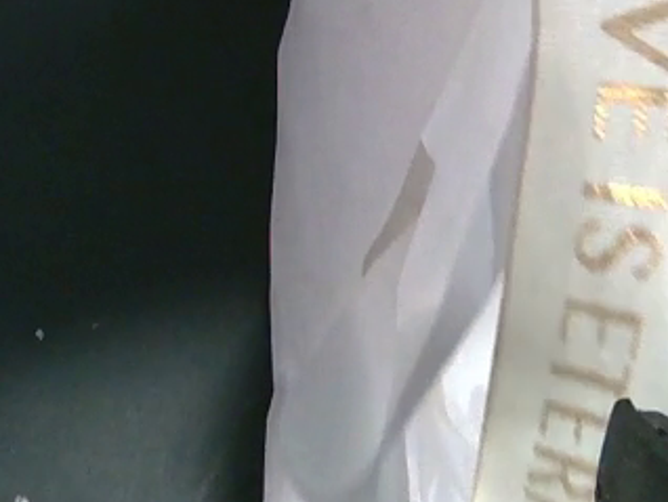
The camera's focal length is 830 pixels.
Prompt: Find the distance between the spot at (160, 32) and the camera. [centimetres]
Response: 14.9

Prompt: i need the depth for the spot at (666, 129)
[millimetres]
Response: 92

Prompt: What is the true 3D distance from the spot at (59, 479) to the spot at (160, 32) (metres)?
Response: 0.085

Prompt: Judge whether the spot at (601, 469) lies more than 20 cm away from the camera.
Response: nope

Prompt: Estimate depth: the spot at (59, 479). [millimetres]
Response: 152

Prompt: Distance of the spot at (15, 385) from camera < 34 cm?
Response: yep

